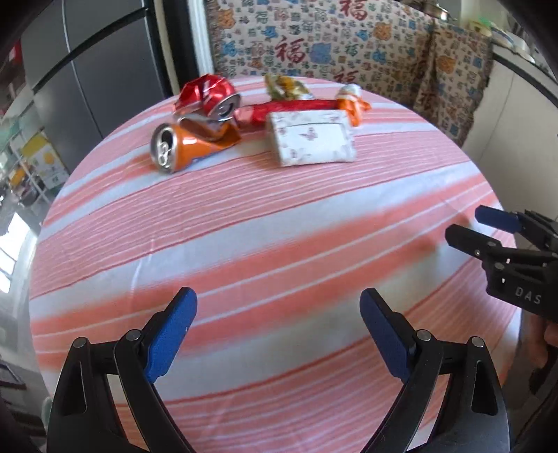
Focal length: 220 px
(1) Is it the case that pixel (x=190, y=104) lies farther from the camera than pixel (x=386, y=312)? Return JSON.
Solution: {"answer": true}
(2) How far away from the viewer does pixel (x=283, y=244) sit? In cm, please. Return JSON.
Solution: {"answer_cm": 15.0}
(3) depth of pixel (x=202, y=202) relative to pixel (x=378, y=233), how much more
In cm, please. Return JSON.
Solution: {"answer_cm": 2.5}
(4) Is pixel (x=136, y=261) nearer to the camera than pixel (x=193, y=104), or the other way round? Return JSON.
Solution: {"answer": "pixel (x=136, y=261)"}
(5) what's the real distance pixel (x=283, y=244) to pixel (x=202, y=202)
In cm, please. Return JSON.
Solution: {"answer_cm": 8.1}
